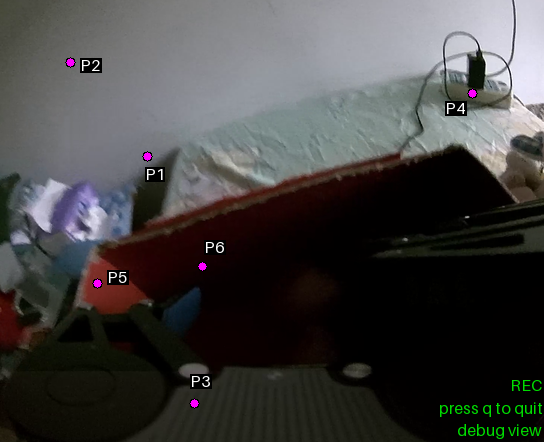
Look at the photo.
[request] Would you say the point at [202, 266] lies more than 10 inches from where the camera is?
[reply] nope
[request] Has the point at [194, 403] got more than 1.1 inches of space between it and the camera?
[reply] yep
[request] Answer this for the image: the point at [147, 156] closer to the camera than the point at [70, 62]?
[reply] nope
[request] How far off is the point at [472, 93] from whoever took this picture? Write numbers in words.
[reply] sixteen inches
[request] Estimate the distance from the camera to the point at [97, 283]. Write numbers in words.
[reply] seven inches
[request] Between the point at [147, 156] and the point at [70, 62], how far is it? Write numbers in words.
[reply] eleven inches
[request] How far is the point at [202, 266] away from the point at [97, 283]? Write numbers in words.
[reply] three inches
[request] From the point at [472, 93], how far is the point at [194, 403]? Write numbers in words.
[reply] twenty-five inches
